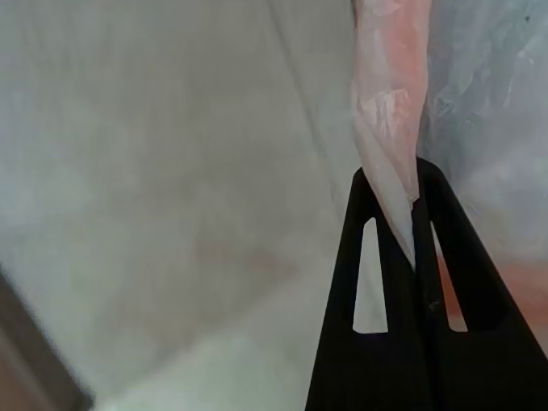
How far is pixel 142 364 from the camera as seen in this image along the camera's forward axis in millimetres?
548

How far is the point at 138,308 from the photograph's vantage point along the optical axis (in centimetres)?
52.1

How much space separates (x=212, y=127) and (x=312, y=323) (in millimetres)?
209

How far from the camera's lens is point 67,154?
1.528ft

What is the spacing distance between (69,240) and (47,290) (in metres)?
0.062

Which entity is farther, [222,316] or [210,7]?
[222,316]

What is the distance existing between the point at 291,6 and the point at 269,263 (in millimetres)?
221

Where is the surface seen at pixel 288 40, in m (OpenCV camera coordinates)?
(0.011, -0.128, 0.406)

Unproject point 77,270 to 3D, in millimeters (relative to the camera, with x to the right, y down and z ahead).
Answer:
(-180, 59, 512)

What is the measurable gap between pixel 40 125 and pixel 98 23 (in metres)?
0.101

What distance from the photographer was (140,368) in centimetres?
55.0

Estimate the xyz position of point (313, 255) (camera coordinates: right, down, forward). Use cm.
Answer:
(3.5, 4.5, 47.1)

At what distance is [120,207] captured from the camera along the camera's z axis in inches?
18.88

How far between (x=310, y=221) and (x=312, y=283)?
2.48 inches

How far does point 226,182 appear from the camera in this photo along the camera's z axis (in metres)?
0.454

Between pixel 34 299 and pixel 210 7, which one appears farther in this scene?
pixel 34 299

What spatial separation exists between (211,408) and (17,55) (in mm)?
374

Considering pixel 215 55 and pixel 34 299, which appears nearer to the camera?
pixel 215 55

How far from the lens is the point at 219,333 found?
52.0 cm

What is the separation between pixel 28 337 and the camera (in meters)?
0.530

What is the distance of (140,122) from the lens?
1.463 ft
